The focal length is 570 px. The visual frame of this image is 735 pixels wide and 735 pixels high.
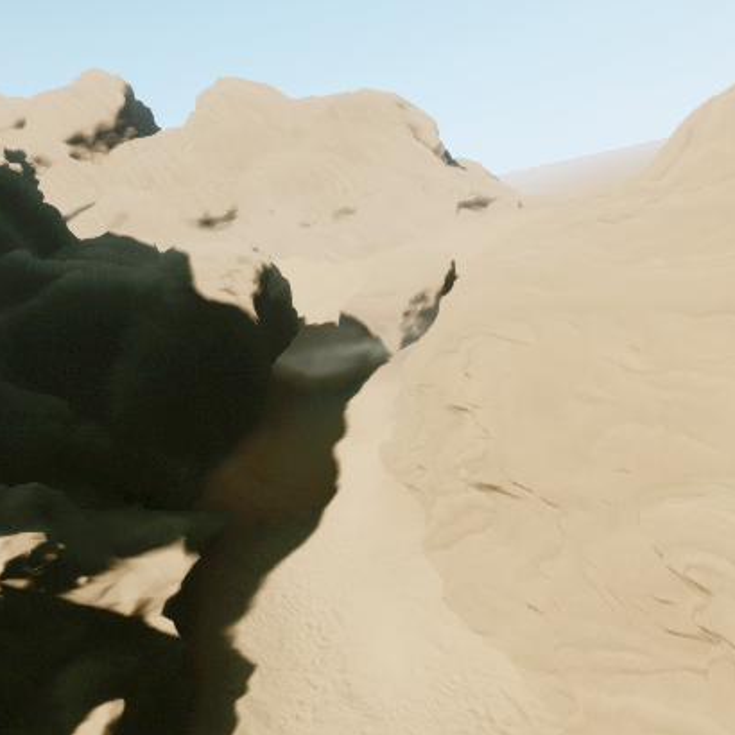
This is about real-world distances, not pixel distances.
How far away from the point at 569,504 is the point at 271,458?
19.8 m

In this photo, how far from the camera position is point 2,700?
47.3ft

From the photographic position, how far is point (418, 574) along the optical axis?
69.3 feet

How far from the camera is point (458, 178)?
2691 inches

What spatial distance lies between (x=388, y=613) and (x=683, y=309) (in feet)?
45.1

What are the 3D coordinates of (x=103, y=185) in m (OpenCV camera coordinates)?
(-34.94, -23.84, 77.08)

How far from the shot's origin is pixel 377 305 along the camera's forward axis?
149ft

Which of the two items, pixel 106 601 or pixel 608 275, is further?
pixel 106 601

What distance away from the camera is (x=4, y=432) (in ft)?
86.5

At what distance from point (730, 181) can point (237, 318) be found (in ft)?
81.1

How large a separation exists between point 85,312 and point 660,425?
31.2m

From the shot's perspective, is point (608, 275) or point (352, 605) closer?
point (608, 275)

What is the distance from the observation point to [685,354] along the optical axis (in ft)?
48.9

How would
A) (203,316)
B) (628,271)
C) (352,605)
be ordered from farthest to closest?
(203,316)
(352,605)
(628,271)

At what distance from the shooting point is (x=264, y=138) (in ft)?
254

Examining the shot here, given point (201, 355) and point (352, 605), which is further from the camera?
point (201, 355)

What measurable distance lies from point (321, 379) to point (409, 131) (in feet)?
141

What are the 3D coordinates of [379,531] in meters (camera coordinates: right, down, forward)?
(0.50, 7.16, 24.55)

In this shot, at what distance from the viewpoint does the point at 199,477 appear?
30.5 meters

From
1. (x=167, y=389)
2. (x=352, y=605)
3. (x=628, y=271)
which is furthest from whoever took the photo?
(x=167, y=389)

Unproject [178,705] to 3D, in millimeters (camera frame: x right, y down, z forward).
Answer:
(-5909, 10570, 17379)

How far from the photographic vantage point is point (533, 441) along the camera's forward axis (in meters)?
16.3

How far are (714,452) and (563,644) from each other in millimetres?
6283
